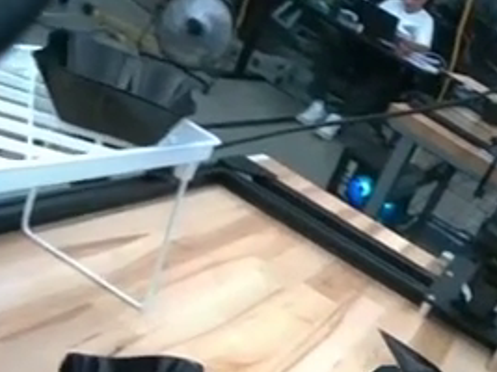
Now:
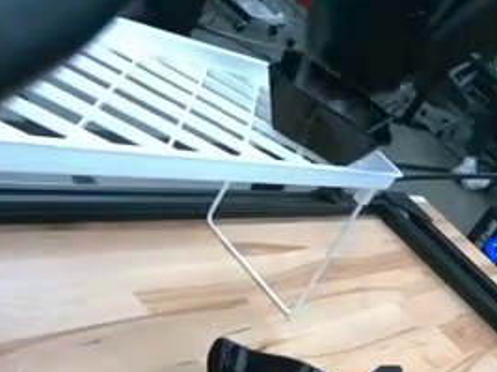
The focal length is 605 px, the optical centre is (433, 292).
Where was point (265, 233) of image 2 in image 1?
[95, 229]
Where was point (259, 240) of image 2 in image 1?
[91, 239]
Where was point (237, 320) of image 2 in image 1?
[83, 329]
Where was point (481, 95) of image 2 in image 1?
[311, 33]
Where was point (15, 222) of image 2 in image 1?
out of view
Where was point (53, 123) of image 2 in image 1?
out of view
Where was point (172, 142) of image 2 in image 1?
out of view
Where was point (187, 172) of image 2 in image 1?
out of view
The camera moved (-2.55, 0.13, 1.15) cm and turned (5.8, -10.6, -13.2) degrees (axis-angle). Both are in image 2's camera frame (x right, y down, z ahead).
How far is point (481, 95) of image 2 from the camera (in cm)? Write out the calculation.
Same point in image 1: (311, 33)
Lens distortion: small
Corrected for the turn = (311, 33) rotated by (-5.8, 10.6, 13.2) degrees = (478, 97)
Disparity in x = 478 - 481 = -3 px, too small to triangulate
Estimated depth ≈ 434.0 cm
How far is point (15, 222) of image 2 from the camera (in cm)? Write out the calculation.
Same point in image 1: out of view, so can't triangulate
Estimated depth ≈ 40.7 cm
